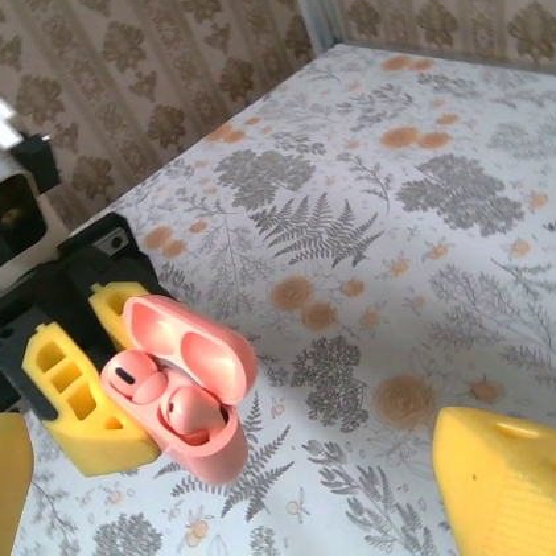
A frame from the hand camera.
If the lid were shoved to the right across the picture, would it head toward the middle or the edge?
Answer: the middle
To slide the lid toward the centre of the photo, which side of it should I push, left or right?
Answer: left
